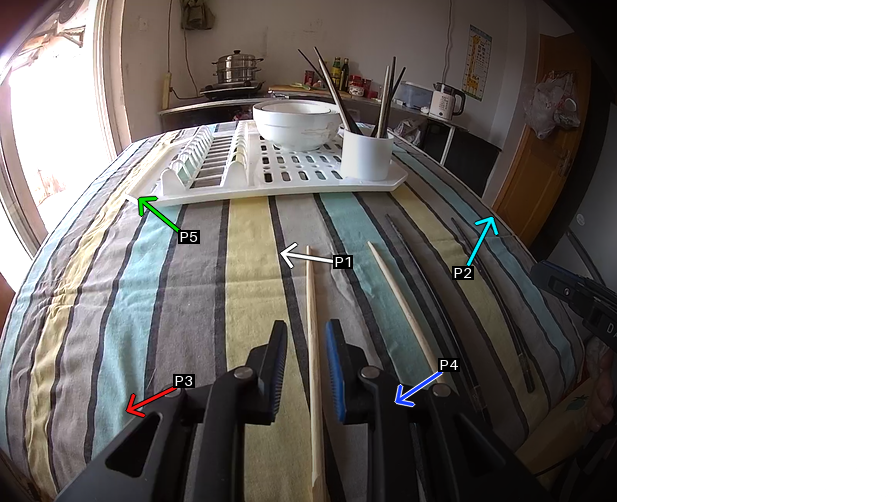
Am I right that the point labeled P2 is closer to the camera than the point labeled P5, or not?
No

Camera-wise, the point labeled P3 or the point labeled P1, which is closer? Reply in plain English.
The point labeled P3 sits closer.

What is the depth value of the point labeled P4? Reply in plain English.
It's about 6.1cm away.

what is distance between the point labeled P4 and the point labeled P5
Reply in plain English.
That's roughly 30.5cm.

